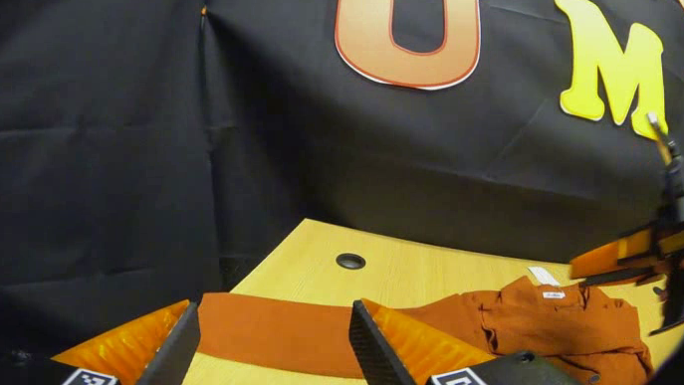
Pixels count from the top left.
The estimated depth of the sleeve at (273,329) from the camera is 13.6 inches.
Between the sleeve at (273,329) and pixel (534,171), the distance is 20.7 inches.
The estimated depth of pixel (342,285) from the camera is 18.7 inches.
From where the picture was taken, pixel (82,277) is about 17.4 inches away.
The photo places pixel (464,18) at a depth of 18.4 inches.
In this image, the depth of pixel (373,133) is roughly 22.3 inches.
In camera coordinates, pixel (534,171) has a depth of 20.5 inches.
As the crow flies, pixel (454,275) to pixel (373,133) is 12.9 inches.
